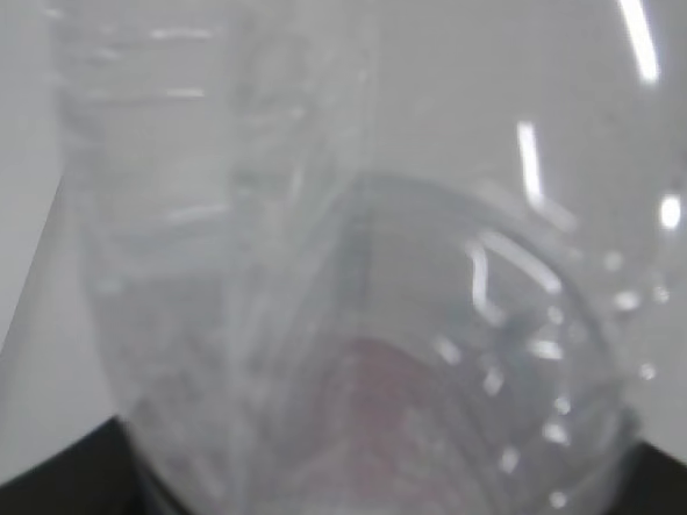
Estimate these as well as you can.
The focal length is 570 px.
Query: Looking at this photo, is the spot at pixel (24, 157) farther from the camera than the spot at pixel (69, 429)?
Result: No.
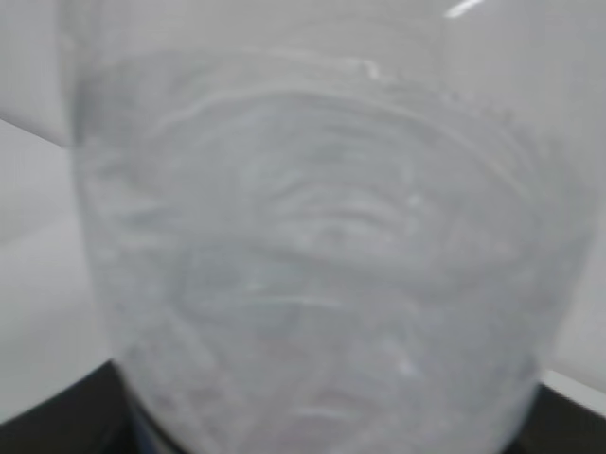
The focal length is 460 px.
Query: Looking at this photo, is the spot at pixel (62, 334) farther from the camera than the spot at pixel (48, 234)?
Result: No.
